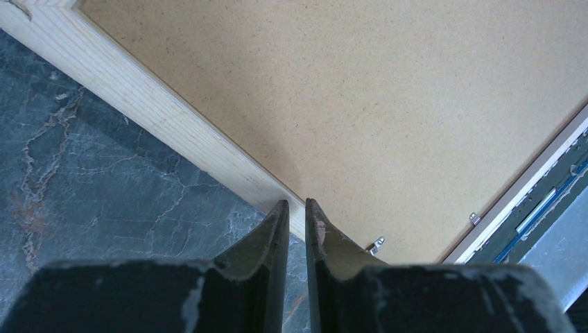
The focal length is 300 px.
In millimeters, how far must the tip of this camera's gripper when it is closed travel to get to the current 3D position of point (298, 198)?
16

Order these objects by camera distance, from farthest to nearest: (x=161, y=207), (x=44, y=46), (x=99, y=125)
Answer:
(x=161, y=207)
(x=99, y=125)
(x=44, y=46)

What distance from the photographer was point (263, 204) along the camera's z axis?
0.15m

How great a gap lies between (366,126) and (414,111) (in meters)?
0.04

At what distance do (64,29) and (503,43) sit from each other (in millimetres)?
229

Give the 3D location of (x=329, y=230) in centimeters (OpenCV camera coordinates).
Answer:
(1.0, 2.1, 10.0)

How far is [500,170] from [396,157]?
5.17 inches

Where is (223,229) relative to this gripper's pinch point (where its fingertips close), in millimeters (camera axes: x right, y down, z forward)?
(-40, 16, 16)

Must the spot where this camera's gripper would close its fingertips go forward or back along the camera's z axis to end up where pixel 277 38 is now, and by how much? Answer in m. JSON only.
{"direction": "back", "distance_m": 0.025}

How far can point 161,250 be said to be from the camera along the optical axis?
0.503ft

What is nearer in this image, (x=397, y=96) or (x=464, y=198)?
(x=397, y=96)

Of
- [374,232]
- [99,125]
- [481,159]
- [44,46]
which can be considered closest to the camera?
[44,46]

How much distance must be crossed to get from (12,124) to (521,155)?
338mm

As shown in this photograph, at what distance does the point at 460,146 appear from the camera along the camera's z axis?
21.6 centimetres

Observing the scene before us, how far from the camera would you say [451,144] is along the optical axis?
0.21 metres

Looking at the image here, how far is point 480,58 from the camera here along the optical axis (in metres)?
0.19

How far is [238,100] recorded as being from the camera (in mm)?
129

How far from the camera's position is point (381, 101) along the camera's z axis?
0.17 metres

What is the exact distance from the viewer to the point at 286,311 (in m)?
0.22

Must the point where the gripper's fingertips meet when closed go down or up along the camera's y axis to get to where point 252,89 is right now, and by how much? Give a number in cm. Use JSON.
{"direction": "up", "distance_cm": 5.2}

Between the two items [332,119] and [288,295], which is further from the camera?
[288,295]

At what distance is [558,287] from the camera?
1.779 ft

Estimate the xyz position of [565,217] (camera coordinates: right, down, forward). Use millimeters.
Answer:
(367, 69, 409)

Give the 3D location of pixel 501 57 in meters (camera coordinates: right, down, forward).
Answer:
(0.133, -0.072, 0.194)

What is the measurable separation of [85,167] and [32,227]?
0.108 feet

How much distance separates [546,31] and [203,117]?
9.28 inches
